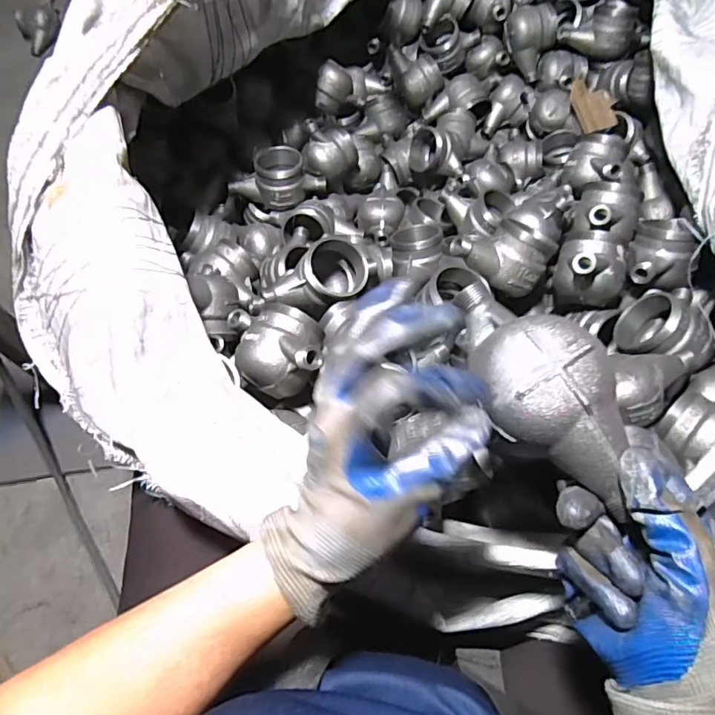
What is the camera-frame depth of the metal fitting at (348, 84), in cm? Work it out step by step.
Edge pixels: (316, 87), (391, 87)
Physical size across the line of sight ≈ 14.7 cm
Apparent size = 391 - 316 = 75 px
Focal length ≈ 530 px
Distance from the camera = focal length × physical size / apparent size = 530 × 14.7 / 75 = 103.9 cm
